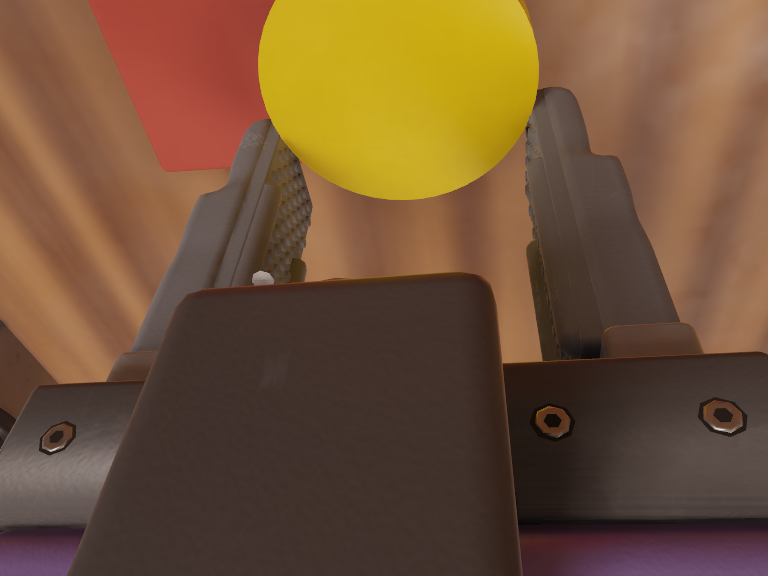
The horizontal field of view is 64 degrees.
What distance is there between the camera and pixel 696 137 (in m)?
0.18

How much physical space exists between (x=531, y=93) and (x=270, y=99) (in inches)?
2.25

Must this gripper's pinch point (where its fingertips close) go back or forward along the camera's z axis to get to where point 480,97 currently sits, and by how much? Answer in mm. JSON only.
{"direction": "back", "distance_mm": 22}

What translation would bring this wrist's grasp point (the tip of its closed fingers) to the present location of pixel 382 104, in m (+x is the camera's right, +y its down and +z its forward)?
(-0.007, -0.006, -0.019)

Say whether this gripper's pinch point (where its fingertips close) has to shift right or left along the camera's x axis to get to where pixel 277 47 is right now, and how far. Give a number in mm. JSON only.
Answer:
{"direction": "left", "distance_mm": 29}

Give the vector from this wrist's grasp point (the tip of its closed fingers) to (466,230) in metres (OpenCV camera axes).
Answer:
(0.022, 0.014, 0.058)

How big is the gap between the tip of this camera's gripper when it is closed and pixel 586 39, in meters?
0.06

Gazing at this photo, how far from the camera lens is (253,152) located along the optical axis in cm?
13.8

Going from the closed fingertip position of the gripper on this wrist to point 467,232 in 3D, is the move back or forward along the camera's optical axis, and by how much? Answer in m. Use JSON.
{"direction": "forward", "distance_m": 0.059}

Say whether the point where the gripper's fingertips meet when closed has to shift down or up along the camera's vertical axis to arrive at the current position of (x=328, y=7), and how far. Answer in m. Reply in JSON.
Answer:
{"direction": "up", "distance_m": 0.021}

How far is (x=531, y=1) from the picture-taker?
0.515ft

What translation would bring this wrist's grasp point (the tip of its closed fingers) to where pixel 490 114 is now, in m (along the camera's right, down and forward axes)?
(0.017, -0.004, -0.020)

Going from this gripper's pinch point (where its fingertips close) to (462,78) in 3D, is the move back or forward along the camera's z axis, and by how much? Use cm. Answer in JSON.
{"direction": "back", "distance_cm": 2.5}

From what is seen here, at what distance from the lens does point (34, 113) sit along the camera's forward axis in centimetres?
18.9

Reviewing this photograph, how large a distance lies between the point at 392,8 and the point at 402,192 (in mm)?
45

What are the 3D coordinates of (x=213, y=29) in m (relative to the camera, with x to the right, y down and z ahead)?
(-0.045, -0.069, 0.162)

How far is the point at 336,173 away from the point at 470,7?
49mm

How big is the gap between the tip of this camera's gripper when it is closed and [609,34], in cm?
6.3

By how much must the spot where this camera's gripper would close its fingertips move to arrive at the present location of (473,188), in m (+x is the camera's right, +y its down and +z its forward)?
(0.022, 0.002, 0.045)

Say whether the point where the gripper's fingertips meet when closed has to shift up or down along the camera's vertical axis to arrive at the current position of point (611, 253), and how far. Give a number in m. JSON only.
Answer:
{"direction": "down", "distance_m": 0.029}
